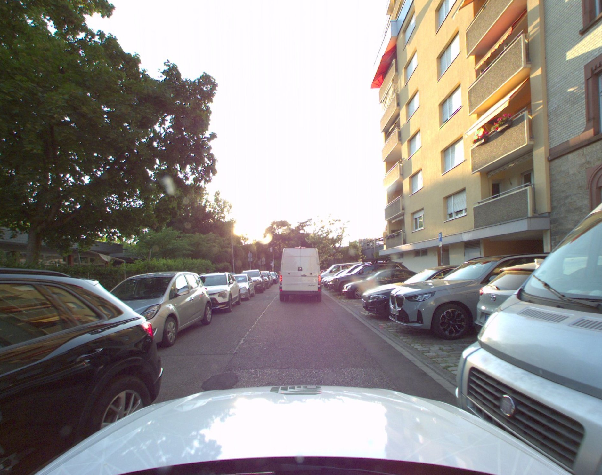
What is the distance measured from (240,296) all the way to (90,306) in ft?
40.6

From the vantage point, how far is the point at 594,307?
200 cm

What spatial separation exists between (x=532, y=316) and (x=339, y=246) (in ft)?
208

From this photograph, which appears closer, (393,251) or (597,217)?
(597,217)

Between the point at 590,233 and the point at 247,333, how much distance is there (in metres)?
6.43

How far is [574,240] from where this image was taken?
277 centimetres

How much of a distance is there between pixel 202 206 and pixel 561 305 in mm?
49575

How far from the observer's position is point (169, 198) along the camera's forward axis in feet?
43.8

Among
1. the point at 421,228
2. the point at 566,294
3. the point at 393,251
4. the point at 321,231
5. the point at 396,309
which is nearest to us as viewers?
the point at 566,294

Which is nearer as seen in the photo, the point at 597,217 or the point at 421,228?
the point at 597,217

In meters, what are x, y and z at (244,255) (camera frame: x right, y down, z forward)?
(-8.23, 2.65, 44.14)

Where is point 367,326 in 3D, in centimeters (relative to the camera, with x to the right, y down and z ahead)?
(178, 239, 829)

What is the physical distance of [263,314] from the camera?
1042cm

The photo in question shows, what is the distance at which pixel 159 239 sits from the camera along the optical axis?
25804 mm

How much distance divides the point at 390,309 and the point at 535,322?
533 cm

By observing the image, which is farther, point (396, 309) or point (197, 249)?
point (197, 249)

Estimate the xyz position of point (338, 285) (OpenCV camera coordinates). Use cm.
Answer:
(217, 285, 1819)

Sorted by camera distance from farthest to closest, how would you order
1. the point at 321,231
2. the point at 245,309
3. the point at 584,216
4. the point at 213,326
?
the point at 321,231 → the point at 245,309 → the point at 213,326 → the point at 584,216

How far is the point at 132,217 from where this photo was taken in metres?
13.6

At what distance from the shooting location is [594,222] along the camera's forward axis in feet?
8.89

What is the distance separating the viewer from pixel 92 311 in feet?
7.46

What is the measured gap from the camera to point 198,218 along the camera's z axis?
47.9 meters

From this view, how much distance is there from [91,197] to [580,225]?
11.0 meters
